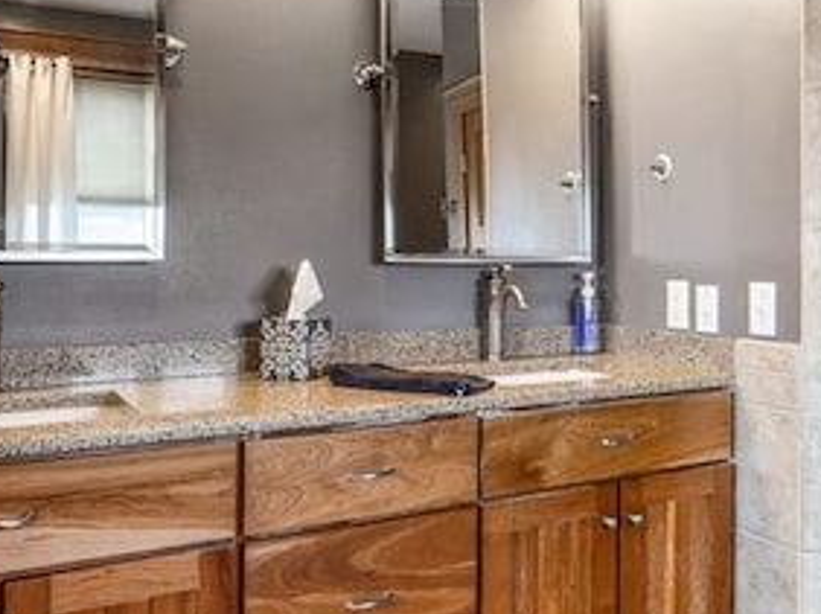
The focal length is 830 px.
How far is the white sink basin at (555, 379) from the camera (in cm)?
205.8
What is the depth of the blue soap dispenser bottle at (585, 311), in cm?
244.5
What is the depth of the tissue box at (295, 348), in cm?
192.5
